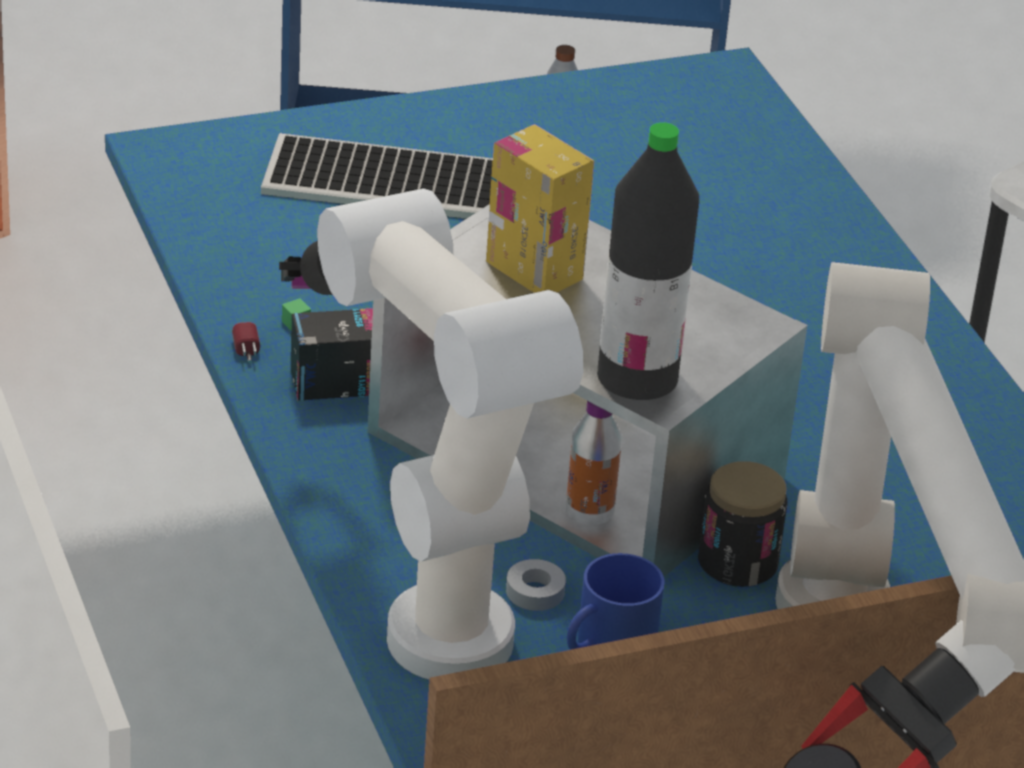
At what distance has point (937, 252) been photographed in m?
5.146

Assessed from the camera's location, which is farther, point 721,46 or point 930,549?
point 721,46

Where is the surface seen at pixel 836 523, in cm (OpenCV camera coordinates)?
(34.3, 14.8, 332.2)

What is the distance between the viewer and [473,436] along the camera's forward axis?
3.071 meters

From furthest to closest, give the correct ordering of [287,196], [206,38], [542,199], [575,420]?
1. [206,38]
2. [287,196]
3. [575,420]
4. [542,199]

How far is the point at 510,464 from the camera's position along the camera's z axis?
313.4cm

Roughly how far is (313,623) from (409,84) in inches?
56.54

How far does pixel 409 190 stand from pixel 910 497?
0.814 metres

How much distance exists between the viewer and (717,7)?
15.163 ft

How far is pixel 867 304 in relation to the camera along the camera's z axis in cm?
320.1

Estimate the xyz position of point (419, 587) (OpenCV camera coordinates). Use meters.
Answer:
(-0.096, 0.212, 3.274)

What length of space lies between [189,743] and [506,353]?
131.2 cm

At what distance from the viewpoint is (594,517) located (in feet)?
11.424

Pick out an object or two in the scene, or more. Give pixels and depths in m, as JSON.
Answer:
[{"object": "jar", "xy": [743, 524], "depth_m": 3.383}, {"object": "bottle", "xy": [649, 272], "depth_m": 3.246}]

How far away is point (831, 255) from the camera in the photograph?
397.8 cm

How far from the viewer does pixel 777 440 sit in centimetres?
354.1

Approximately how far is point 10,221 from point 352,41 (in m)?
0.816

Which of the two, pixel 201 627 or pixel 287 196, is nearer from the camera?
pixel 287 196
